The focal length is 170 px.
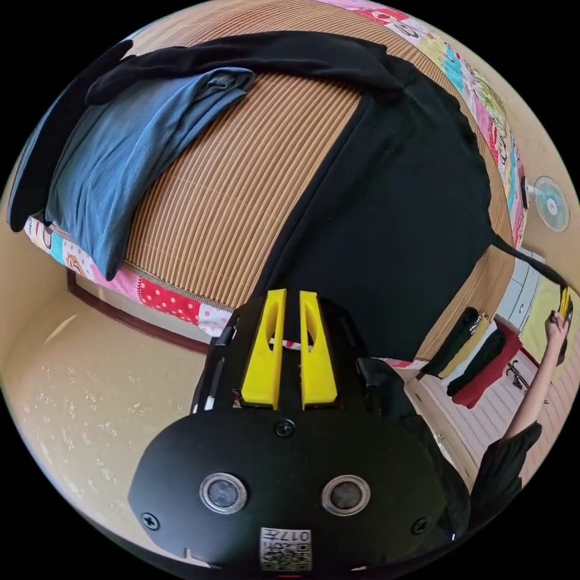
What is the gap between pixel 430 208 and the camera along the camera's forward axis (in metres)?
0.259

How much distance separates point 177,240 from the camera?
0.222 metres

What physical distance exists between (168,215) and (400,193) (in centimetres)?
39.8

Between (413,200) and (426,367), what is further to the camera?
(426,367)

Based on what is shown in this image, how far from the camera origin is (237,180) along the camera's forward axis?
0.205m

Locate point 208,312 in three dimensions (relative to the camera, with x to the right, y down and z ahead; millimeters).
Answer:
(-153, 30, 282)

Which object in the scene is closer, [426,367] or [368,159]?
[368,159]

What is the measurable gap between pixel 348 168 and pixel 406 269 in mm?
235

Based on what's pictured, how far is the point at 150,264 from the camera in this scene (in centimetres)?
22.8

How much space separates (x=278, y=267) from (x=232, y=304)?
0.346 ft

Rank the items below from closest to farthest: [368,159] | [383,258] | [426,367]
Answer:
[368,159] < [383,258] < [426,367]

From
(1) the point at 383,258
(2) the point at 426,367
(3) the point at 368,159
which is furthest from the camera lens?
(2) the point at 426,367

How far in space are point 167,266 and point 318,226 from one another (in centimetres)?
25.3

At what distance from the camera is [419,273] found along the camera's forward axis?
32.6 cm

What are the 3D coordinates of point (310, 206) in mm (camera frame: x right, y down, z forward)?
(23, -127, 223)

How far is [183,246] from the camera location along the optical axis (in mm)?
228

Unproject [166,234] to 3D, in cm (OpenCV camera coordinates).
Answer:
(-20.3, -9.9, 21.5)

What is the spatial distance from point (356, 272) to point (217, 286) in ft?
0.799

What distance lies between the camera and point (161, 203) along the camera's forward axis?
0.638 ft

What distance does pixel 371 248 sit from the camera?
0.278 meters

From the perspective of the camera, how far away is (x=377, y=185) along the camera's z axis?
229mm

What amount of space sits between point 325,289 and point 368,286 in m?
0.093
